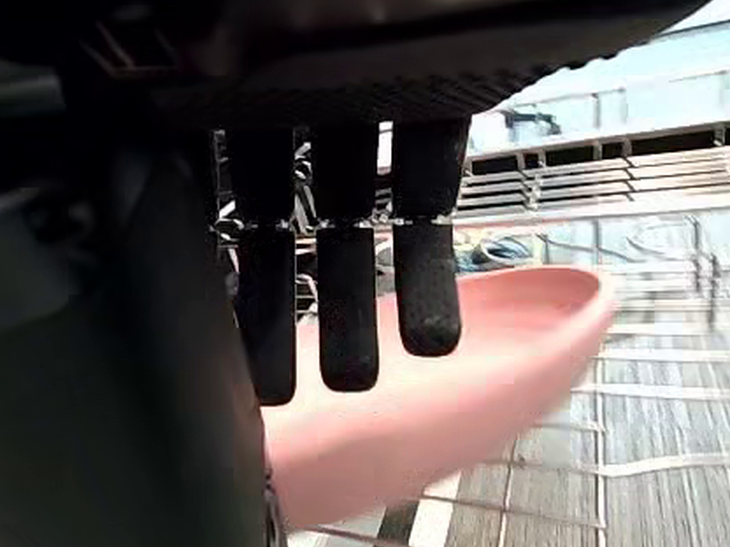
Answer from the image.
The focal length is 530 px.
The distance from the pink cup at 476,377 to the spot at pixel 393,491 is 0.035 metres.
The z-distance from the camera to the spot at pixel 288,104 is 0.071 metres.
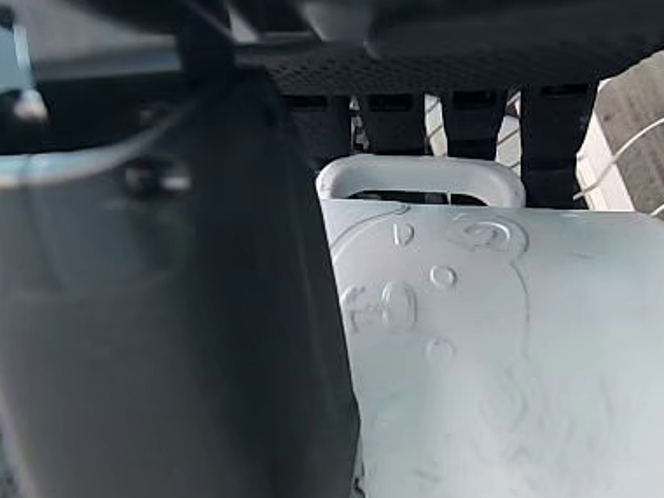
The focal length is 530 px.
The distance from the spot at pixel 385,467 to the spot at pixel 203,184 is 0.056 metres.
The z-distance from the camera to the spot at pixel 385,467 is 0.081 metres.
